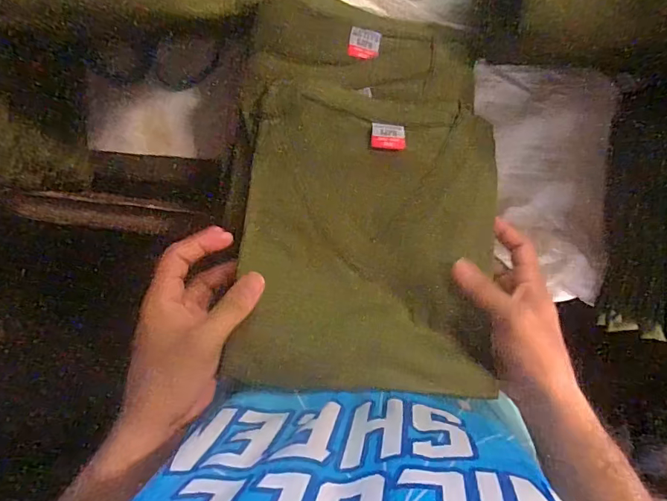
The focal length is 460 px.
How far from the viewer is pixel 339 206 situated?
0.425 meters

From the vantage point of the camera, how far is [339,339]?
15.79 inches

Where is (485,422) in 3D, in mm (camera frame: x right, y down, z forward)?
(121, 136, 359)

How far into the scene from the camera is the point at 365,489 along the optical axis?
25.8 cm

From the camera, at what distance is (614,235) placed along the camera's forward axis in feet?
1.696

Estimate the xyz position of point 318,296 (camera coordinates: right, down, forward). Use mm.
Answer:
(-12, 40, 408)

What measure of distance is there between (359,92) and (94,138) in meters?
0.308

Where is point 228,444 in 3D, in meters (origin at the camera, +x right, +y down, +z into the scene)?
(-0.068, 0.128, 0.312)

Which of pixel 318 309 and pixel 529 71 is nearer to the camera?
pixel 318 309

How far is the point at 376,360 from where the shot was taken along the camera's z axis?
1.297 feet

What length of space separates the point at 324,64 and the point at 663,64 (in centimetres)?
34.2

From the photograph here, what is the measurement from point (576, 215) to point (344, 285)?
0.322 metres

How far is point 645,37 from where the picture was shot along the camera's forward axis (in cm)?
44.9

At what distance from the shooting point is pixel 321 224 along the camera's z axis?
0.420 metres

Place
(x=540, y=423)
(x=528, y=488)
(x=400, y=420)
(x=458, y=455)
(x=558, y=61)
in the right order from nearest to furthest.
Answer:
(x=528, y=488) → (x=458, y=455) → (x=400, y=420) → (x=540, y=423) → (x=558, y=61)

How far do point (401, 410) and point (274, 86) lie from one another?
0.975ft

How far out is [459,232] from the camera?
410 mm

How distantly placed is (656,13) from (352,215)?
1.191ft

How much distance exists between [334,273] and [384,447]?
164 millimetres

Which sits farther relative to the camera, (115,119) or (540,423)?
(115,119)

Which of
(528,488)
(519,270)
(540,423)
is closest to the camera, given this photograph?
(528,488)

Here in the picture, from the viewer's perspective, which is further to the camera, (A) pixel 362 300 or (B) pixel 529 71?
(B) pixel 529 71

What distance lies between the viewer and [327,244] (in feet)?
1.371
